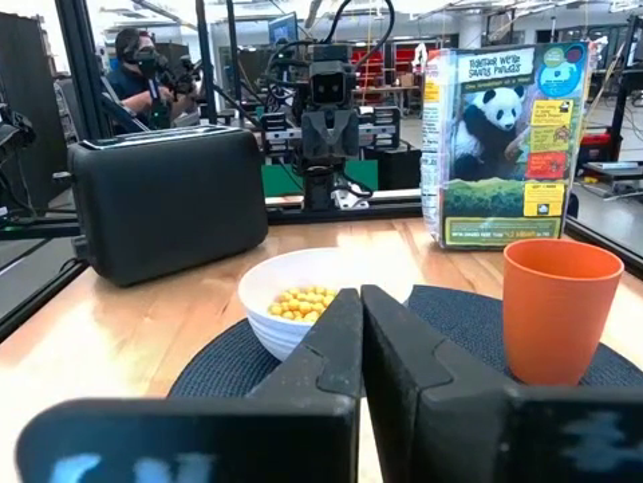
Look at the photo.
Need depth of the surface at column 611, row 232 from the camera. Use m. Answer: 3.147 m.
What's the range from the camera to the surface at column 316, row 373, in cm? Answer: 6.4 cm.
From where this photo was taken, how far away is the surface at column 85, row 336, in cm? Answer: 44.6 cm.
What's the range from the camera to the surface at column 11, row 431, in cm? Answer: 31.8 cm.
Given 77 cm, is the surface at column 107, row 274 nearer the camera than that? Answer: Yes.
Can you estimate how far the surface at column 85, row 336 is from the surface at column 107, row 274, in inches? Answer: 4.0 in.
